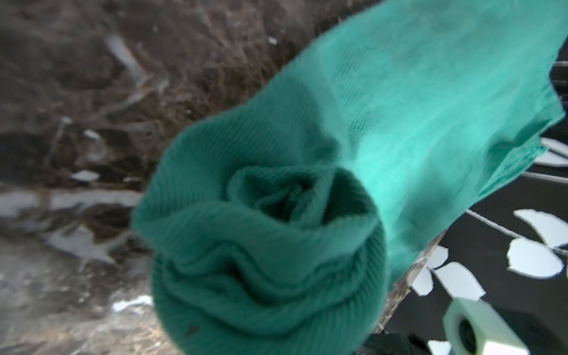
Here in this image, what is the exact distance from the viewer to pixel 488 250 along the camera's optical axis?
47.9 centimetres

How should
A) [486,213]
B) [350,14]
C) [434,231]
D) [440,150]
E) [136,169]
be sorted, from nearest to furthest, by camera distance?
1. [136,169]
2. [350,14]
3. [440,150]
4. [434,231]
5. [486,213]

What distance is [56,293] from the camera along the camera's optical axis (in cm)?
6.4

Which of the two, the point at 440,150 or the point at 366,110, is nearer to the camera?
the point at 366,110

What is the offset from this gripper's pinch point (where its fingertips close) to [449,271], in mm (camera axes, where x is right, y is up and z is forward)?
(442, -191, 422)

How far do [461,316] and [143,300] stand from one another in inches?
7.81

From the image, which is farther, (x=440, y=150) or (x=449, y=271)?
(x=449, y=271)

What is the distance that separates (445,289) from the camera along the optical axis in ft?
1.694

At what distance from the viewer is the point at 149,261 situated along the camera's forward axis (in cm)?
7.8

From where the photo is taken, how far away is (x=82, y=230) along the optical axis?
0.061 m

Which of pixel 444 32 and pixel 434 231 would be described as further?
pixel 434 231

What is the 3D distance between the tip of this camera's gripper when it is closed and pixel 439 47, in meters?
0.132

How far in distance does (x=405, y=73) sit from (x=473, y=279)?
643mm

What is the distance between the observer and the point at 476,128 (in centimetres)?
15.1

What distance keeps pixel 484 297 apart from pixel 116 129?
73.4 centimetres

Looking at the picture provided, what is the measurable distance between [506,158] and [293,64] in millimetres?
248

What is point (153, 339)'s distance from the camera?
0.093m

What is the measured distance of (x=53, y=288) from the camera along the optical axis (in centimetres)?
6.3

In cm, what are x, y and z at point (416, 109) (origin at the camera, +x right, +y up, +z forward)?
(7.0, 3.1, 10.2)

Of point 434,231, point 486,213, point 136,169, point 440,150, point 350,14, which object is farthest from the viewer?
point 486,213

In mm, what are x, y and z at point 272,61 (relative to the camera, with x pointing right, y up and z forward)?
(-3, 39, 74)

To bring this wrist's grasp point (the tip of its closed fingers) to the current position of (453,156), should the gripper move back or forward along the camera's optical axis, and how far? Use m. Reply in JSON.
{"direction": "forward", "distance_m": 0.069}

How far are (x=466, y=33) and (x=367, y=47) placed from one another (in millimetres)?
59

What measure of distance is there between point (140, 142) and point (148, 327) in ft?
0.265

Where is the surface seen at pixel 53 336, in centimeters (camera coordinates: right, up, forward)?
(-7.8, -5.3, 6.8)

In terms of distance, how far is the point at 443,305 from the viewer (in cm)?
51.4

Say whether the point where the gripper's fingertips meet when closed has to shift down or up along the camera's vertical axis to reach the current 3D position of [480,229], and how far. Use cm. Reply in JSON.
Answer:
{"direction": "down", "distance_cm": 8.1}
